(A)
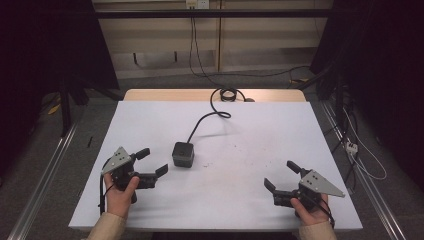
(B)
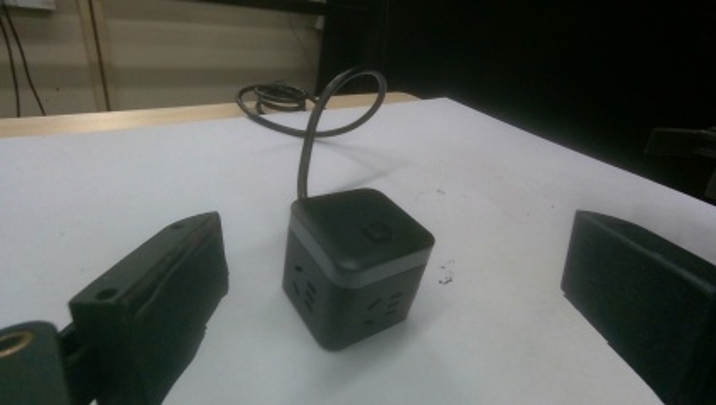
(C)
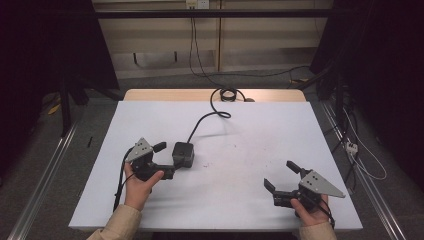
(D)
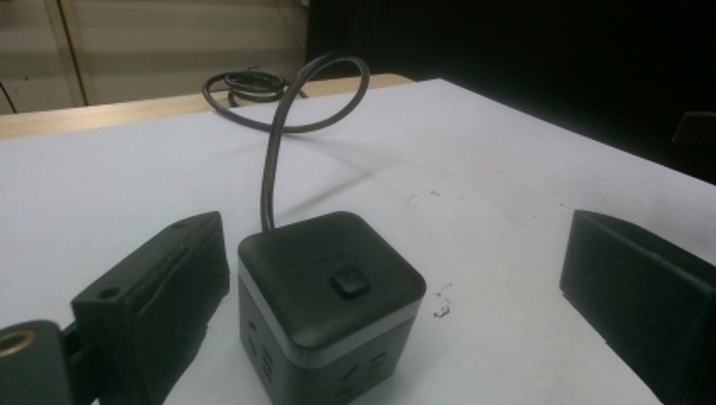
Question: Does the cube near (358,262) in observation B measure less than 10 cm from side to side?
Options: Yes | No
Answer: Yes

